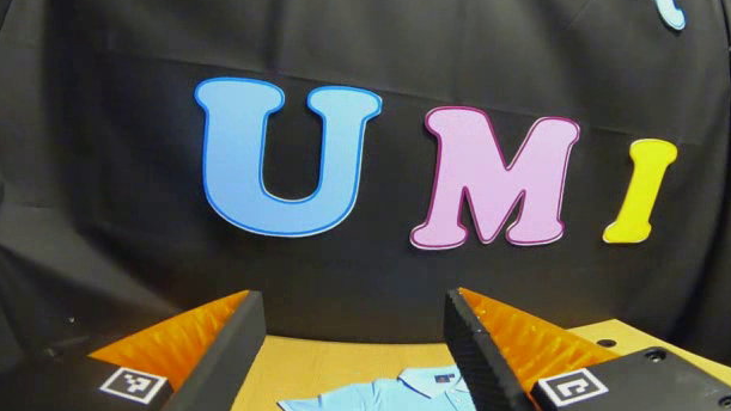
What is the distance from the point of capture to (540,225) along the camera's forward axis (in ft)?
2.393

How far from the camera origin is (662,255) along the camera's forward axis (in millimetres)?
787

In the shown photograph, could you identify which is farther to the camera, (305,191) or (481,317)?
(305,191)

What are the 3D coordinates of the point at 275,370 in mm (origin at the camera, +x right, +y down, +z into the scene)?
(-171, 386, 690)

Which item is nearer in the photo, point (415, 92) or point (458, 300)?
point (458, 300)

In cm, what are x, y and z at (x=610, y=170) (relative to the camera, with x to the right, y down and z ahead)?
(53.5, -5.7, 71.5)

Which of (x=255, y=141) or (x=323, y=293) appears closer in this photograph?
(x=255, y=141)

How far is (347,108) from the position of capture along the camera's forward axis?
25.35 inches

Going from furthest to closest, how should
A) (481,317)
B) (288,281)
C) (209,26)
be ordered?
(288,281)
(209,26)
(481,317)

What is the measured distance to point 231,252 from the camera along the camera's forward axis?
2.316 ft

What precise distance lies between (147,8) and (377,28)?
1.521 feet

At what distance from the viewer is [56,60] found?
1.819ft

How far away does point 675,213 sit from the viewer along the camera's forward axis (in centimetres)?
75.4

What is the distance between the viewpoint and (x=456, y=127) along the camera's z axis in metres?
0.672

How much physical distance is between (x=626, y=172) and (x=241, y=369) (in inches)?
34.30

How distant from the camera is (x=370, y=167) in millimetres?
678

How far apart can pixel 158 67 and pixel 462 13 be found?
1.983 feet

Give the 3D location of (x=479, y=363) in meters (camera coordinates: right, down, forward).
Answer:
(0.036, 0.060, 0.111)

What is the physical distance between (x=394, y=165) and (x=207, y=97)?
364 millimetres

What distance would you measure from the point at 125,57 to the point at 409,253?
701 mm

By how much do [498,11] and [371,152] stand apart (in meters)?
0.418

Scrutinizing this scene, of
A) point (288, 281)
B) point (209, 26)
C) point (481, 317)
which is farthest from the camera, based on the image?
point (288, 281)

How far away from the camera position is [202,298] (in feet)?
2.437
